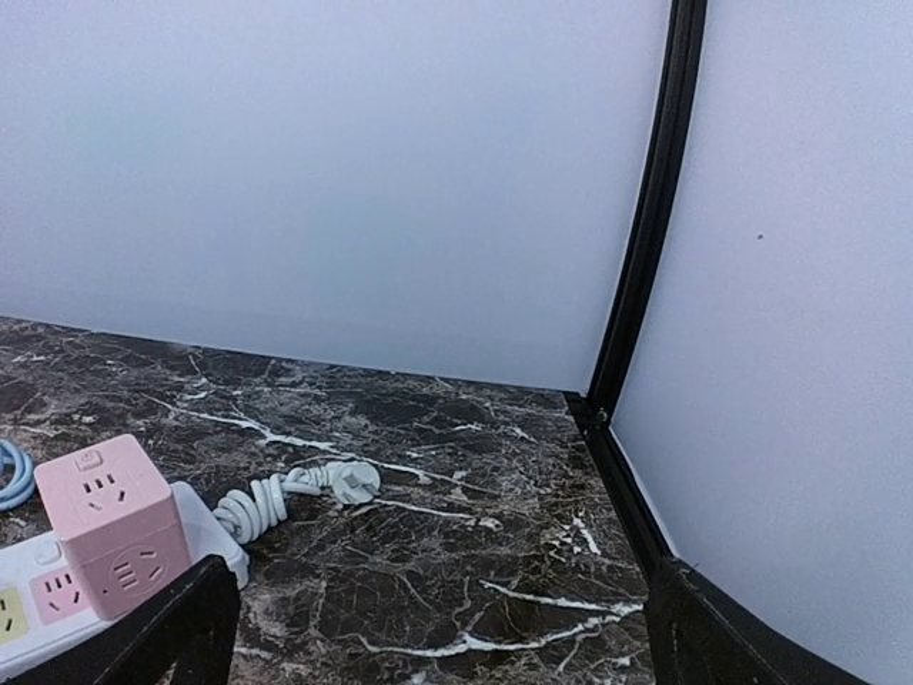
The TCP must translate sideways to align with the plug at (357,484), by fifty-nine millimetres left.
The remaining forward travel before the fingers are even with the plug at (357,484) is one hundred eighty-four millimetres.
